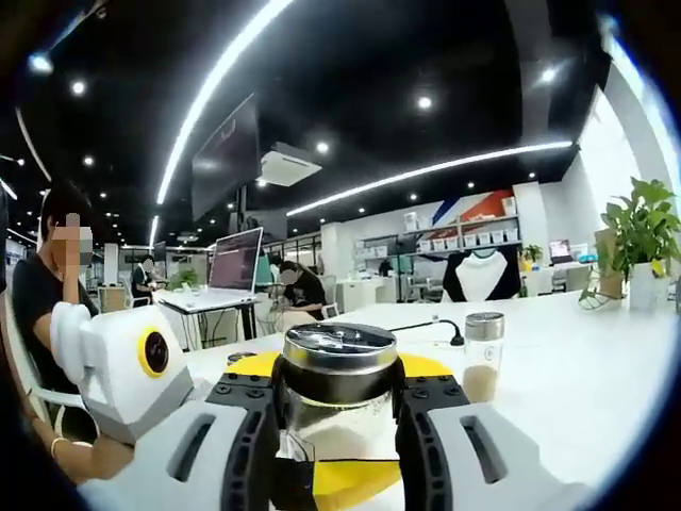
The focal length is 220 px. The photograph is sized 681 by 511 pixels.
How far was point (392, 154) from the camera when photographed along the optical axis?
11.989 feet

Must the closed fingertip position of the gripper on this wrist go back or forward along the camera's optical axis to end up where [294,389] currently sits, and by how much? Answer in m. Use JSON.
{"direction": "back", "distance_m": 0.039}

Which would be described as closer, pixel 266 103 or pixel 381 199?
pixel 266 103

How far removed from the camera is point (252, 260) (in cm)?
72.7

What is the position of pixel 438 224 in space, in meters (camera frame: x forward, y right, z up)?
(5.067, 2.468, 0.763)

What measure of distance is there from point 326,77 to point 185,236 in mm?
5718

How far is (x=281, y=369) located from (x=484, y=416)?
0.292 feet

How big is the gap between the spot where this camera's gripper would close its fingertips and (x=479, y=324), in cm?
18.1

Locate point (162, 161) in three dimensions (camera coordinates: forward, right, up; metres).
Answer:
(2.652, -2.946, 1.577)

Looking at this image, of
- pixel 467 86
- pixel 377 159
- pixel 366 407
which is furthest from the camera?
pixel 377 159

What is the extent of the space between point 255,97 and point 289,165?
102.58 inches

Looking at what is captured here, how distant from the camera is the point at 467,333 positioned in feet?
0.760

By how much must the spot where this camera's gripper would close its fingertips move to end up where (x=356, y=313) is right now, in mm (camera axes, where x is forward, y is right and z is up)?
(855, 74, -206)

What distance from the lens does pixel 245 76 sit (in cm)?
166.6

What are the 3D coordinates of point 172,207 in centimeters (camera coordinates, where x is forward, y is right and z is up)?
(429.0, -401.5, 117.3)

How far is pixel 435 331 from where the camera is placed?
1.880ft

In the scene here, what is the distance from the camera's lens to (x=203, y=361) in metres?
0.401

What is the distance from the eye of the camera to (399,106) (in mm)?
2404

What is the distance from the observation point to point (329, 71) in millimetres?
1805

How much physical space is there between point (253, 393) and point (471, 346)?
0.256 meters

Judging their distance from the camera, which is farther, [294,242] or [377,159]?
[294,242]

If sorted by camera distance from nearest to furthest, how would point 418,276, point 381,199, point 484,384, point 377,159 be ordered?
point 484,384 < point 377,159 < point 418,276 < point 381,199

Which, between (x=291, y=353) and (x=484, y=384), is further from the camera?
(x=484, y=384)

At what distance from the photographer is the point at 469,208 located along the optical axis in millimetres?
4555

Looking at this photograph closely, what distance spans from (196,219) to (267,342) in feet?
2.346

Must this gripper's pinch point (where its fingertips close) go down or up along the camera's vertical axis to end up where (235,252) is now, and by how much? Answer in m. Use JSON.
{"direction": "up", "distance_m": 0.065}

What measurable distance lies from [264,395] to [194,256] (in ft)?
22.268
